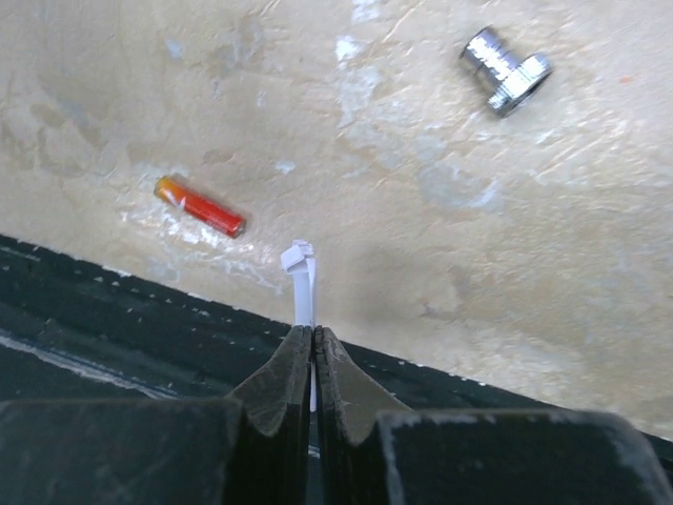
Of pixel (44,186) and pixel (605,344), is the latter farther from the camera?
1) Yes
2) No
2) No
What's the distance from my viewpoint to pixel (457,140)?
1) 18.5 centimetres
2) 9.0 centimetres
3) 12.9 centimetres
4) 26.6 centimetres
1) 18.5 centimetres
Please report the distance between the lens and pixel (171,126).
1) 20.5 centimetres
2) 34.1 centimetres
3) 12.3 centimetres
4) 56.7 centimetres
1) 20.5 centimetres
Using depth, how far is pixel (226,75) from pixel (477,348)?
1) 6.8 centimetres
2) 16.2 centimetres
3) 10.5 centimetres
2) 16.2 centimetres
Depth to pixel (477,348), please.
1) 20.3 centimetres
2) 9.8 centimetres
1) 20.3 centimetres
Measure how far pixel (44,186) and pixel (171,281) are from each other.
1) 17.1 centimetres
2) 36.1 centimetres
3) 8.1 centimetres
3) 8.1 centimetres
